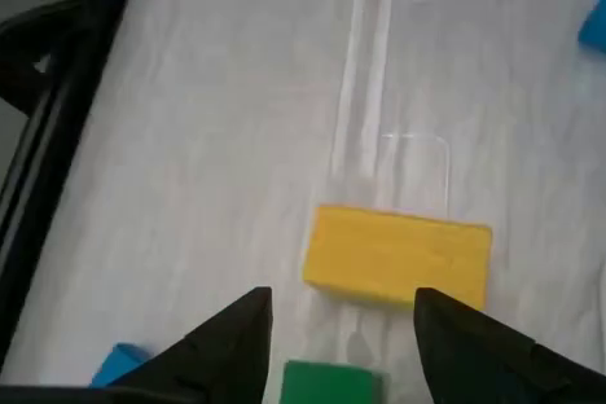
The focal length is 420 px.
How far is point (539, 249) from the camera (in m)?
0.154
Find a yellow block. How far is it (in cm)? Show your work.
Pixel: (395, 254)
Opposite edges: (308, 247), (488, 272)
Apparent size = √((488 − 308)² + (272 − 247)²) = 182 px
True size ≈ 5.9 cm
Depth = focal length × true size ÷ apparent size = 420 × 5.9 ÷ 182 = 13.6 cm
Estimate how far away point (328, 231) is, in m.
0.148
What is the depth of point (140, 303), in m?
0.200
